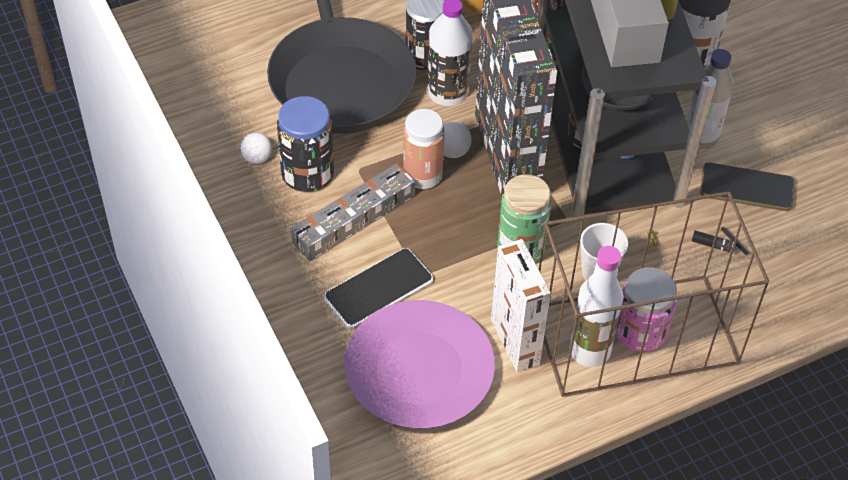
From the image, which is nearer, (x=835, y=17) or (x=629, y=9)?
(x=629, y=9)

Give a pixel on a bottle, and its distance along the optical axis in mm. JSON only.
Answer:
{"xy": [449, 56], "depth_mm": 2331}

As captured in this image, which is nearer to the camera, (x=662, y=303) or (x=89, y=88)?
(x=662, y=303)

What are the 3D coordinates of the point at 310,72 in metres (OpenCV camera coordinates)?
(-0.187, -0.276, 2.456)

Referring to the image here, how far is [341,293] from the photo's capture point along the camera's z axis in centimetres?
218.8

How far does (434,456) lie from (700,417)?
98.3 cm

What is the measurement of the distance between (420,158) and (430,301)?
229mm

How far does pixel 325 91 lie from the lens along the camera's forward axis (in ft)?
7.977

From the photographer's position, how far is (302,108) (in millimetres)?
2228

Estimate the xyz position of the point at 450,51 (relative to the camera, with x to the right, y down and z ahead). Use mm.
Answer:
(41, -293, 2322)

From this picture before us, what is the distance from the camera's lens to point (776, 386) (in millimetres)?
2919

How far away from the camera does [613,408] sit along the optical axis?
6.861ft

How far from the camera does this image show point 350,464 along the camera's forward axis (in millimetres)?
2030

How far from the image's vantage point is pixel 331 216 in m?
2.233

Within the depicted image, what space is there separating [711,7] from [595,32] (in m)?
0.277

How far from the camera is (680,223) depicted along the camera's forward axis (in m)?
2.289

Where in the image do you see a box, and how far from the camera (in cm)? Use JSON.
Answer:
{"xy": [352, 212], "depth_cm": 223.8}

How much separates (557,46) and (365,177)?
360 millimetres
